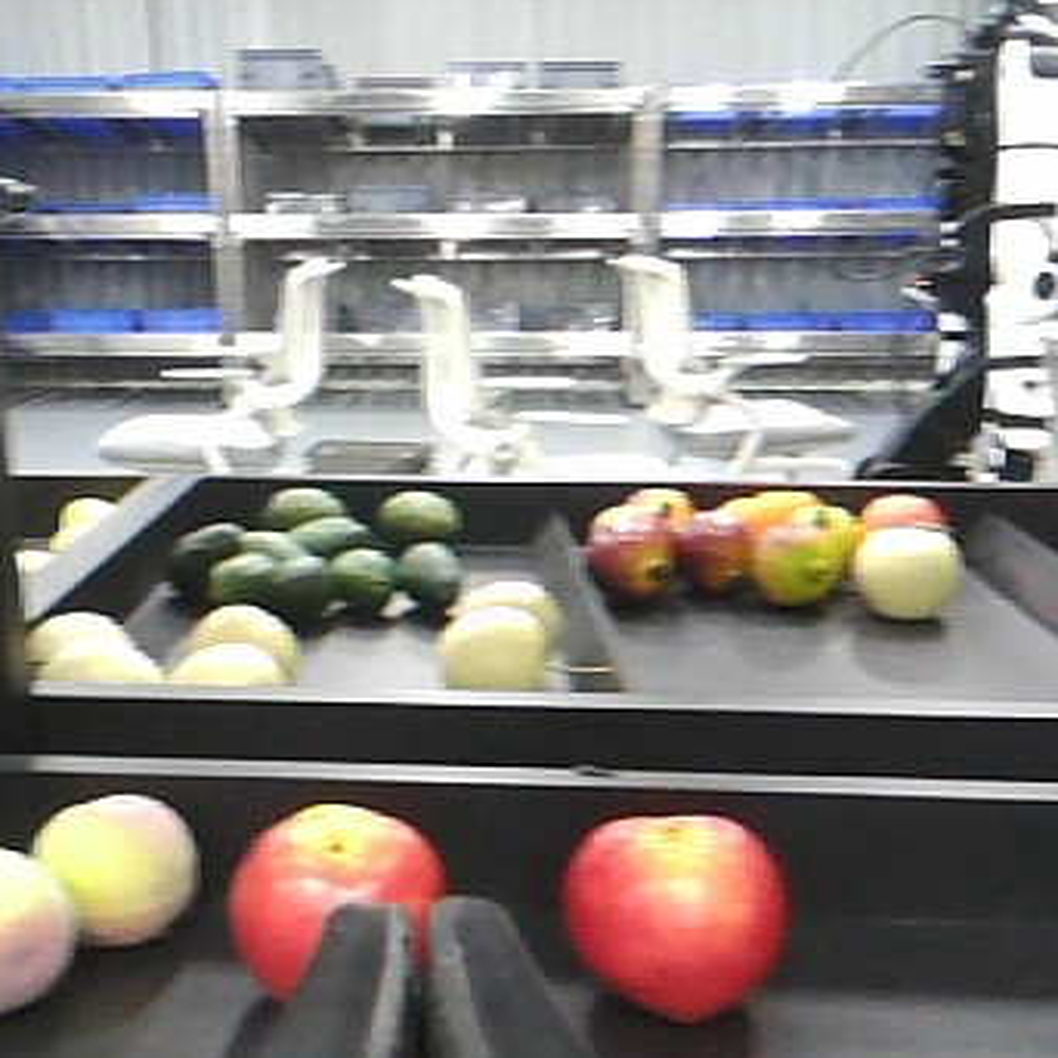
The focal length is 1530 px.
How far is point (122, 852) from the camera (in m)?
0.75
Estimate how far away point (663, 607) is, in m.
1.36
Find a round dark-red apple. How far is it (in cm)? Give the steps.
Position in the image: (679, 904)
Opposite edges: (567, 918), (787, 918)
Size in the image = 787 - 567 = 220 px
Actual size ≈ 9.8 cm
Distance from the camera = focal length * actual size / size in the image = 1530 * 9.8 / 220 = 68.2 cm
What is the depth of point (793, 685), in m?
1.15
